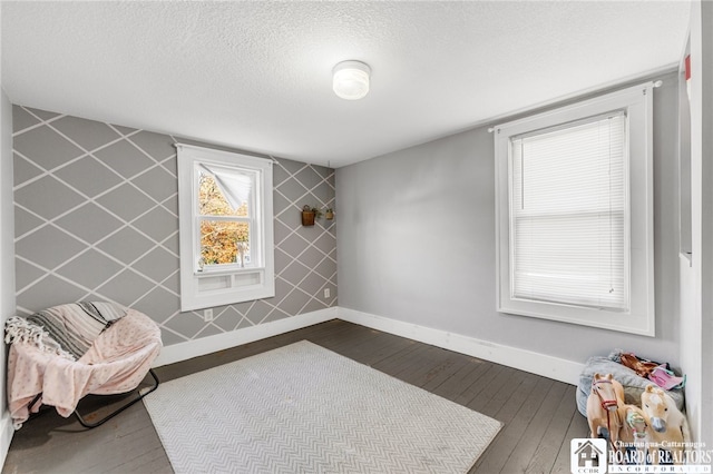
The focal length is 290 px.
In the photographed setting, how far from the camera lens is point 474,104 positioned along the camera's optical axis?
234 centimetres

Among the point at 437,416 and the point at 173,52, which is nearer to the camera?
the point at 173,52

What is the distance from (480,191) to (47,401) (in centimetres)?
346

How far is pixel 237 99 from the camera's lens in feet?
7.18

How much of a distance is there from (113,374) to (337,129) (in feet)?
8.32

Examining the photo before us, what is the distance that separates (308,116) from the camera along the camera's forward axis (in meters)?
2.52

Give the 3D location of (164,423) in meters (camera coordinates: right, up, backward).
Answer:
(-1.25, -1.21, -1.91)

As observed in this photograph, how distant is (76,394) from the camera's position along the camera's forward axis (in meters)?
1.73

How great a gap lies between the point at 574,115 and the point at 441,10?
1569 millimetres

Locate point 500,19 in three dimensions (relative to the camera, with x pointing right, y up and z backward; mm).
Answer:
(701, 1058, -1429)

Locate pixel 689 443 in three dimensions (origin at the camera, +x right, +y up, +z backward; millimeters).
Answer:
(1476, -917, -1306)

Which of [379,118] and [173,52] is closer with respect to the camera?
[173,52]

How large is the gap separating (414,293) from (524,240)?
51.3 inches

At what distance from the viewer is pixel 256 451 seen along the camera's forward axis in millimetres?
1662

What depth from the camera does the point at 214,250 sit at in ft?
10.7

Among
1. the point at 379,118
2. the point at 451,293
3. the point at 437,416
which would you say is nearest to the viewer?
the point at 437,416

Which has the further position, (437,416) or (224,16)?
(437,416)

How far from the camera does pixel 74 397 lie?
5.63 feet

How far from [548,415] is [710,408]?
105cm

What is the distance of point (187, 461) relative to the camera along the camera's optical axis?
1.58 meters

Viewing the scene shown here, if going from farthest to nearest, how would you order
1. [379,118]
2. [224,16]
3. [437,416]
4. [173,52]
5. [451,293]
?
1. [451,293]
2. [379,118]
3. [437,416]
4. [173,52]
5. [224,16]

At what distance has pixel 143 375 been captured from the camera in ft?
6.79

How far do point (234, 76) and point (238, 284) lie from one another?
2.26 m
